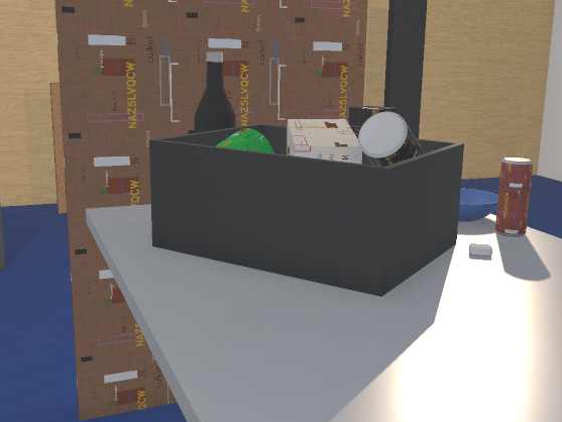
From the viewpoint of this shot, is the can seen at [514, 196] under 210 centimetres away? Answer yes or no.
Answer:
Yes
From this vantage point, how far off is the surface at [141, 149]? Round it. Write numbers in words.
Answer:
One hundred sixty-five centimetres
Where along the depth axis is the surface at [214, 240], counting from the camera? Round it. Write numbers in words.
Answer:
One hundred three centimetres
Give me the range from the camera to the surface at [233, 379]. Round it. Write numbers in words.
Answer:
Sixty-seven centimetres
Who is nearer to the camera, the surface at [262, 130] or the surface at [256, 260]?
Answer:
The surface at [256, 260]
which of the surface at [164, 119] and the surface at [251, 249] does the camera see from farther away
Answer:
The surface at [164, 119]
